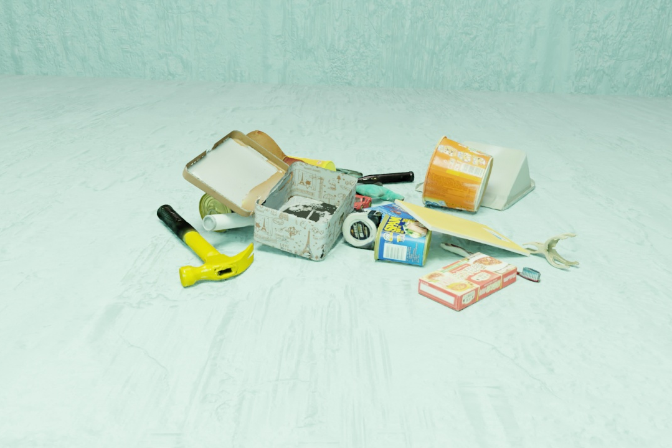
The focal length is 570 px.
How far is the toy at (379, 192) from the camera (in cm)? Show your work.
Edges: (355, 190), (403, 197)
True span across the line of sight ≈ 10.3 cm
Span in the image = √((403 - 355)² + (197 - 190)²) = 49 px
Distance = focal length × true span / span in the image = 570 × 10.3 / 49 = 119.8 cm
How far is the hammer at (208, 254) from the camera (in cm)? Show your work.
Edges: (157, 210), (251, 263)
True span across the line of sight ≈ 18.0 cm
Span in the image = √((251 - 157)² + (263 - 210)²) = 108 px
Distance = focal length × true span / span in the image = 570 × 18.0 / 108 = 95.0 cm
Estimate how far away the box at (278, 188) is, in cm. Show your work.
Edges: (186, 164), (341, 227)
True span across the line of sight ≈ 29.0 cm
Span in the image = √((341 - 186)² + (227 - 164)²) = 167 px
Distance = focal length × true span / span in the image = 570 × 29.0 / 167 = 99.0 cm
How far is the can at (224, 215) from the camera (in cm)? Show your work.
Edges: (199, 200), (252, 225)
True span across the line of sight ≈ 10.9 cm
Span in the image = √((252 - 199)² + (225 - 200)²) = 59 px
Distance = focal length × true span / span in the image = 570 × 10.9 / 59 = 105.3 cm
